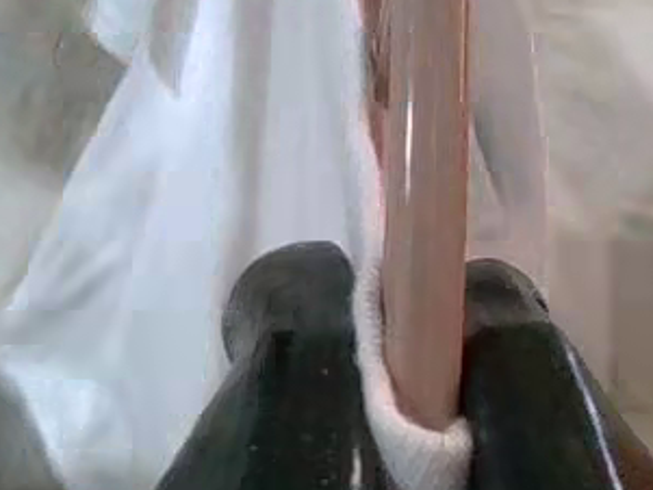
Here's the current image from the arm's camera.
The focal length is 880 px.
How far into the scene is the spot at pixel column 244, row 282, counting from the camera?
80 mm
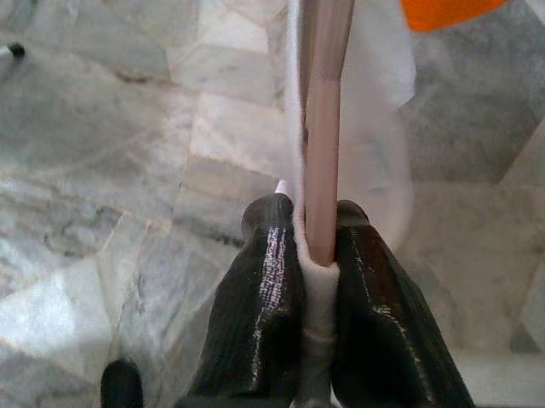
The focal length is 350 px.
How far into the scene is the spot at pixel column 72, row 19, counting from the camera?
860 mm
